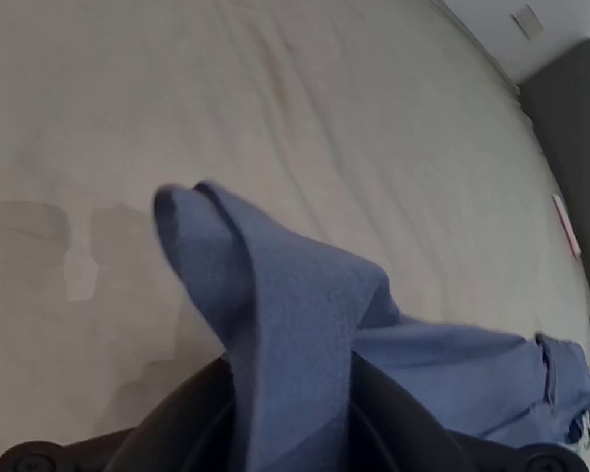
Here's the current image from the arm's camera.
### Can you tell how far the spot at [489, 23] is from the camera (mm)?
1073

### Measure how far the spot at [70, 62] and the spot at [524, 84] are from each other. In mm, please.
1770

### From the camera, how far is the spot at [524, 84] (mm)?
1251

